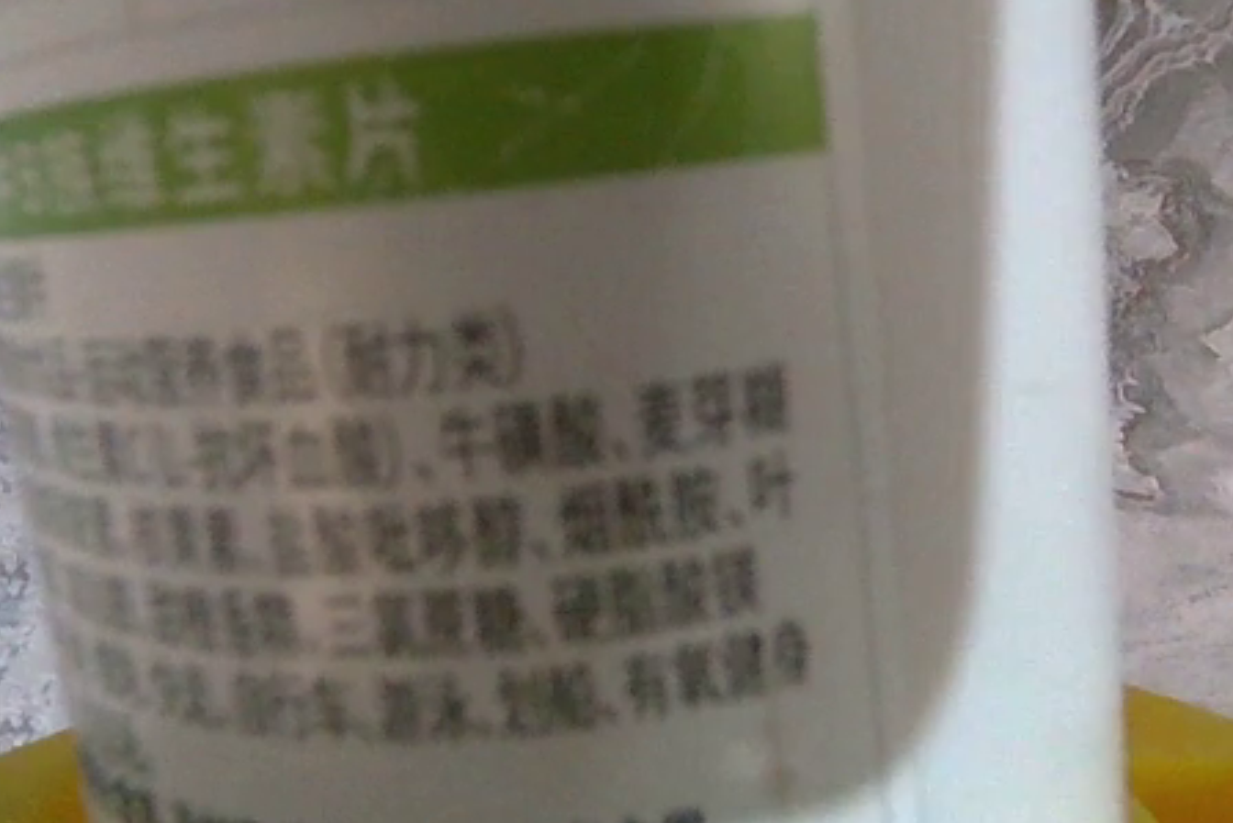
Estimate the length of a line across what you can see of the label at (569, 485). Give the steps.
True size ~ 3.7 cm
Edges: (46, 573), (857, 438)
Apparent size = sqrt((857 - 46)**2 + (573 - 438)**2) = 822 px
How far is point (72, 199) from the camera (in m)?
0.04
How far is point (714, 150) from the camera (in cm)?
4.2
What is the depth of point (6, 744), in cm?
53.0
